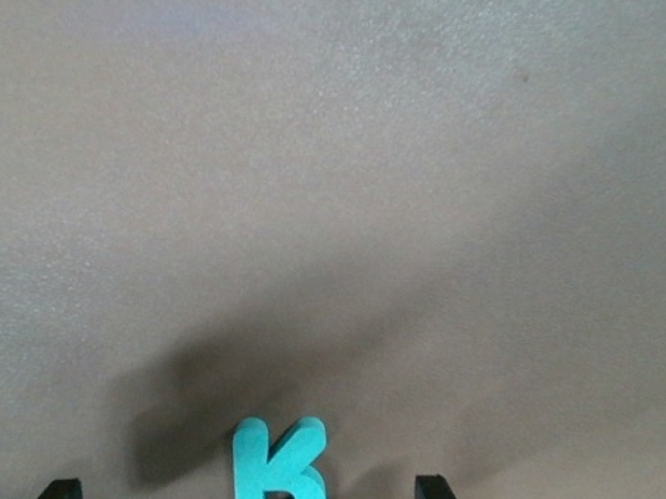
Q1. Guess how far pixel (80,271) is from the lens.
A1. 152 millimeters

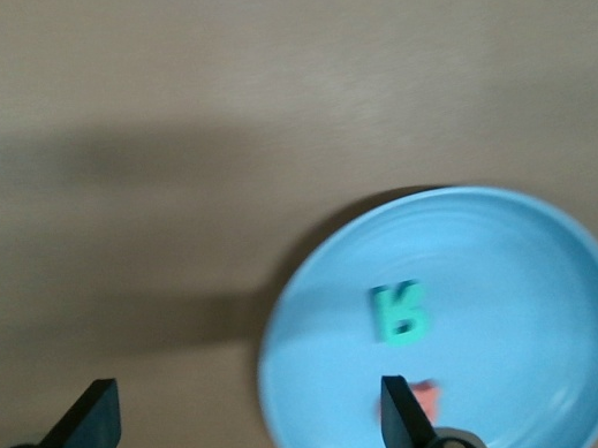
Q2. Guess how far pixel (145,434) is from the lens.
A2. 258 millimeters

